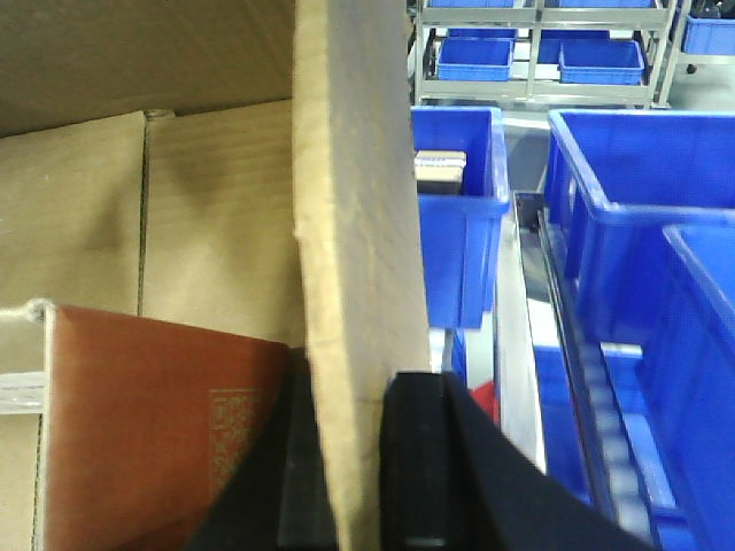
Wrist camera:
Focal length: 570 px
### what depth is point x=246, y=357 at
(in cm) Just the number.
19.5

### what depth is the cardboard box seen at x=350, y=230 at
(in cm) Just the number.
8.3

### what depth is point x=385, y=293 at
(in cm) Just the number.
10.9

### what depth is point x=190, y=107 at
(in cm) Just the number.
29.2

